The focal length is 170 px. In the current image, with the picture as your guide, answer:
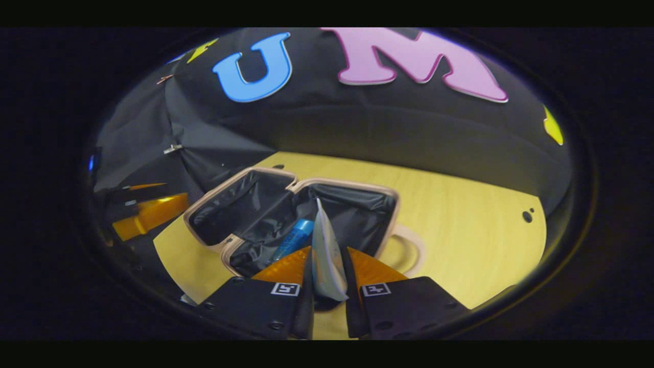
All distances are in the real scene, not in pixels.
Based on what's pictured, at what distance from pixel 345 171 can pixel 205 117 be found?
23.83 inches

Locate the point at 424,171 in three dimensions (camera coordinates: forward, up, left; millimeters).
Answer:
(423, 55, -286)

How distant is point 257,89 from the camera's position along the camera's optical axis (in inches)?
15.15

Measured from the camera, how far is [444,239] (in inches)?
9.97

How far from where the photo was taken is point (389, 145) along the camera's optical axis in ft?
1.32

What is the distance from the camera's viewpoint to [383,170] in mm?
450

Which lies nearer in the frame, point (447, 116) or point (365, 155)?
point (447, 116)

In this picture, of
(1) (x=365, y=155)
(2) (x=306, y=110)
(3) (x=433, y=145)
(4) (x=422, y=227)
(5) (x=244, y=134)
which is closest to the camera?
(4) (x=422, y=227)

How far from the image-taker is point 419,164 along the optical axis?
407mm

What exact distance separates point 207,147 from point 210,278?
2.067 ft

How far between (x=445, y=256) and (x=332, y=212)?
0.26m

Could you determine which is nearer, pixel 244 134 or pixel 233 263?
pixel 233 263

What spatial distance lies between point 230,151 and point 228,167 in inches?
5.33

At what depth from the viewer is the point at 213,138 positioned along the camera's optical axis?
55.1 cm

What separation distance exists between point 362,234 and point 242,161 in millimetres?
654

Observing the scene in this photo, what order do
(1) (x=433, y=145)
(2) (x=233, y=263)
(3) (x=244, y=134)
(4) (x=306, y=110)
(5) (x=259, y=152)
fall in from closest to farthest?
(2) (x=233, y=263) < (1) (x=433, y=145) < (4) (x=306, y=110) < (3) (x=244, y=134) < (5) (x=259, y=152)

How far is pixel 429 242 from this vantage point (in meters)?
0.26

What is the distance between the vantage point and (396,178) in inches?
16.50

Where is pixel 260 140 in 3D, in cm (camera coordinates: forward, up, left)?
(59.1, 21.9, 27.2)

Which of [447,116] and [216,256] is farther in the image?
[216,256]

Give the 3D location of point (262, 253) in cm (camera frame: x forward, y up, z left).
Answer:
(27.7, -14.5, 12.7)

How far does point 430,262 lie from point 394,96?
0.39 m

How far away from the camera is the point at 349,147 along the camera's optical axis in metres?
0.47
